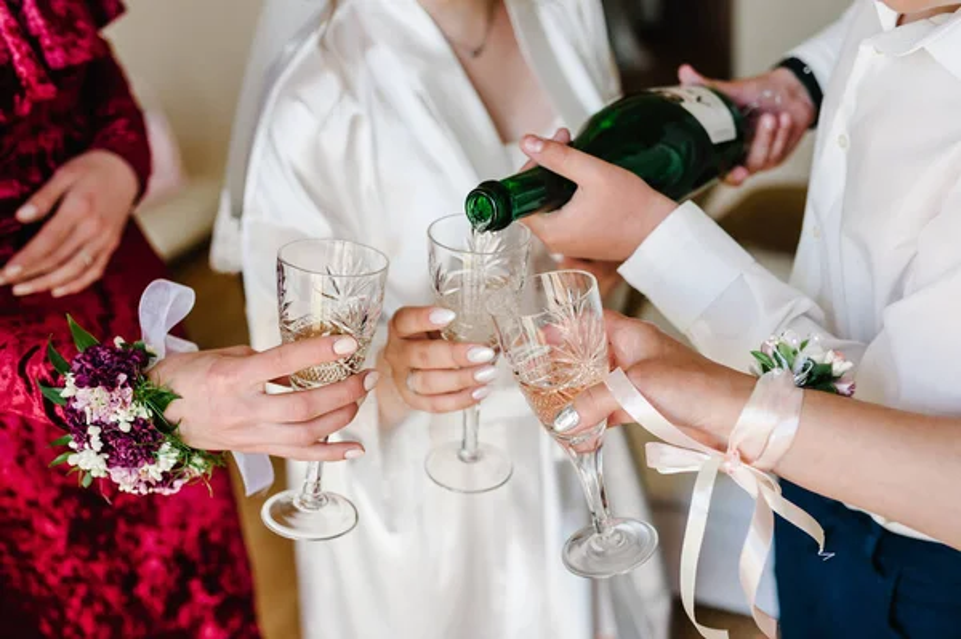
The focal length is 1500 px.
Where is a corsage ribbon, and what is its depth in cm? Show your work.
Position in the image: (162, 343)
Edges: (148, 285), (263, 489)
Apparent size = √((263 − 148)² + (489 − 285)²) = 234 px
Real size ≈ 15.2 cm
Depth = focal length × real size / apparent size = 1500 × 15.2 / 234 = 97.4 cm
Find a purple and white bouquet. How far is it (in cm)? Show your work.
Position in the image: (120, 420)
Edges: (52, 343), (176, 490)
Apparent size = √((176 − 52)² + (490 − 343)²) = 192 px
Real size ≈ 12.0 cm
Depth = focal length × real size / apparent size = 1500 × 12.0 / 192 = 93.8 cm
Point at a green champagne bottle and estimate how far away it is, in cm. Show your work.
Position in the image: (631, 144)
Edges: (465, 208), (743, 116)
Apparent size = √((743 − 465)² + (208 − 116)²) = 293 px
Real size ≈ 22.7 cm
Depth = focal length × real size / apparent size = 1500 × 22.7 / 293 = 116.2 cm
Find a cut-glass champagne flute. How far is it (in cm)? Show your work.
Position in the image: (550, 383)
Edges: (537, 277), (617, 572)
Apparent size = √((617 − 537)² + (572 − 277)²) = 306 px
Real size ≈ 18.5 cm
Depth = focal length × real size / apparent size = 1500 × 18.5 / 306 = 90.7 cm
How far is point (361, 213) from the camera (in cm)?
121.6
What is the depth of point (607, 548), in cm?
96.3
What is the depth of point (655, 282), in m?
1.067
